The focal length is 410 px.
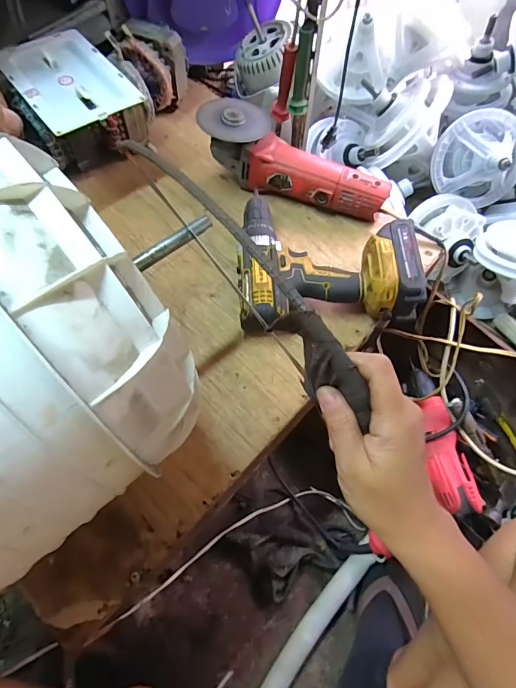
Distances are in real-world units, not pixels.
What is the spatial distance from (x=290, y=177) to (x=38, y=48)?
15.14 inches

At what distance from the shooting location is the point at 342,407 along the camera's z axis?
0.263 metres

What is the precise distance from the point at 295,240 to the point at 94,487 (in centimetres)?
43.4

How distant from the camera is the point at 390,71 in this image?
0.712 metres

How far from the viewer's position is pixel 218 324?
0.526m

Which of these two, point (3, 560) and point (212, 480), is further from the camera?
point (212, 480)

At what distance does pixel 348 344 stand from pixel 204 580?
0.482 m

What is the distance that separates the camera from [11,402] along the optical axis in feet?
0.675

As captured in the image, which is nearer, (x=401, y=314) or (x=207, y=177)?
(x=401, y=314)

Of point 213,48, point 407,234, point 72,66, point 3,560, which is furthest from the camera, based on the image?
point 213,48

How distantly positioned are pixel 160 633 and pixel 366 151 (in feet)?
2.860

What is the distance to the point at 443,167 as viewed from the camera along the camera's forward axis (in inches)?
27.14

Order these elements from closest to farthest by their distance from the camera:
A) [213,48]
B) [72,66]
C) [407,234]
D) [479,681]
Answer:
1. [479,681]
2. [407,234]
3. [72,66]
4. [213,48]

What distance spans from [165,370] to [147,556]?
9.74 inches

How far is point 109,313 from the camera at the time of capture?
0.761 ft

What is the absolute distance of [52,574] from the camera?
0.394 metres

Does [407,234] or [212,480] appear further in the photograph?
[407,234]

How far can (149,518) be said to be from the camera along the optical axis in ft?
1.387

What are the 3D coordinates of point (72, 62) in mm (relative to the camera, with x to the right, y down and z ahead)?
(-252, -382, 558)

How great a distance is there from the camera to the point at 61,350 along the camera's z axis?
0.213 meters

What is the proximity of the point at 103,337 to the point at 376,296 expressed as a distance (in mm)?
342

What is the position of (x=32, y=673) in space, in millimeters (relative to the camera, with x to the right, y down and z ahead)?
(-320, 469, 585)

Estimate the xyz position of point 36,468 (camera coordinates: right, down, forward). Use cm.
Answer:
(-11.9, 6.7, 22.2)
